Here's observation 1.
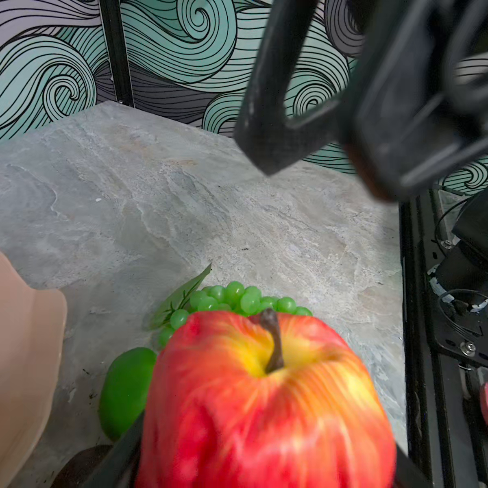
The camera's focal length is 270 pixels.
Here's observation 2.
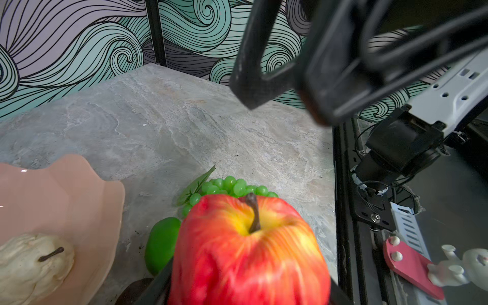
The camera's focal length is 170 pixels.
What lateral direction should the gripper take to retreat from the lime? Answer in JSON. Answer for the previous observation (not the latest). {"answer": "right"}
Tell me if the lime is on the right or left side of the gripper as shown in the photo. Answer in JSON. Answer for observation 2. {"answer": "left"}
